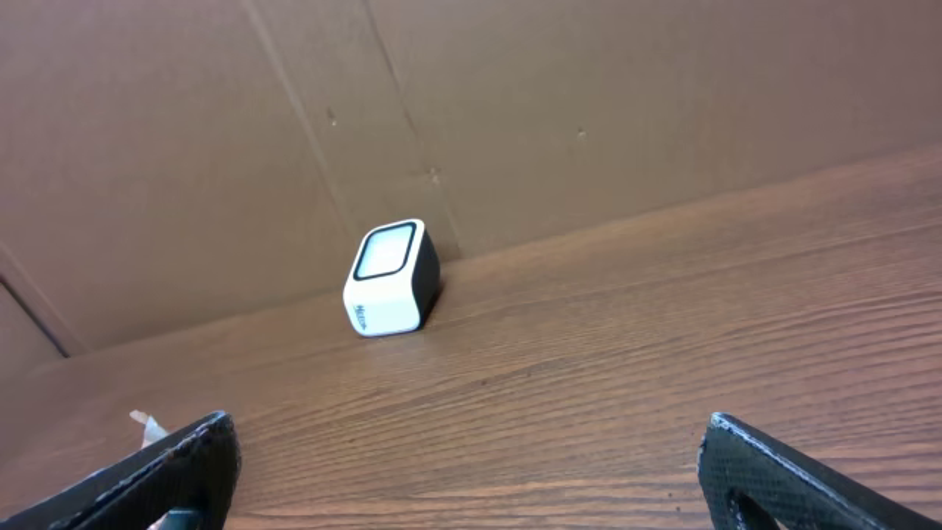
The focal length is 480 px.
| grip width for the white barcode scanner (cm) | 11.2 |
